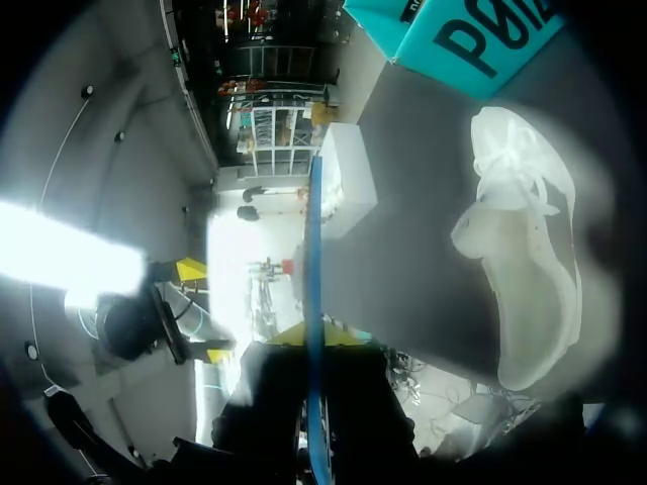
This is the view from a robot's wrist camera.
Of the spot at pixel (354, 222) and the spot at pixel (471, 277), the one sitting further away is the spot at pixel (354, 222).
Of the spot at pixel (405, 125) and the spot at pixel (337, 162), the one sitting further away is the spot at pixel (337, 162).
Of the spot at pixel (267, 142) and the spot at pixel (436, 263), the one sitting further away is the spot at pixel (267, 142).
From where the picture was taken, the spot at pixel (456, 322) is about 28.2cm away.
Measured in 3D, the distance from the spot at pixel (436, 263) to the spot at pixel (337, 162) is 38.4cm.
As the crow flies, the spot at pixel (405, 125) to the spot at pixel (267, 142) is 404.3cm.
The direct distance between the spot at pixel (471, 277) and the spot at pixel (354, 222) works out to 48.3cm.
